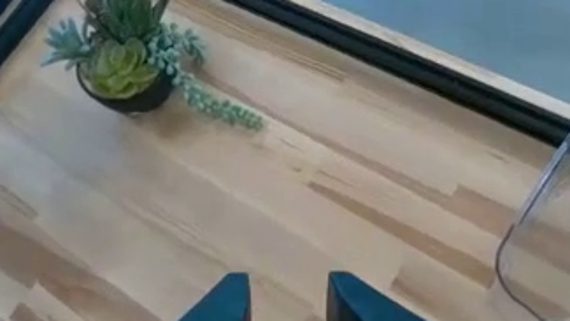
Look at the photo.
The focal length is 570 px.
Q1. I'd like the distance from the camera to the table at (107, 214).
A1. 56.5 centimeters

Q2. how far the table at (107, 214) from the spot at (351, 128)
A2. 25.7 centimeters

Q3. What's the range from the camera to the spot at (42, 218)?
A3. 57.7 centimeters

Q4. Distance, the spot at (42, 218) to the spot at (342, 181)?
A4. 31.1 centimeters

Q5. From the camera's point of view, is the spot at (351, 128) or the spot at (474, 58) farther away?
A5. the spot at (474, 58)

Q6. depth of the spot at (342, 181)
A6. 53.9 centimeters

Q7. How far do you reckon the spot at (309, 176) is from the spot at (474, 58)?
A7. 109.6 centimeters

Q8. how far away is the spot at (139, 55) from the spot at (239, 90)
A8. 11.0 centimeters

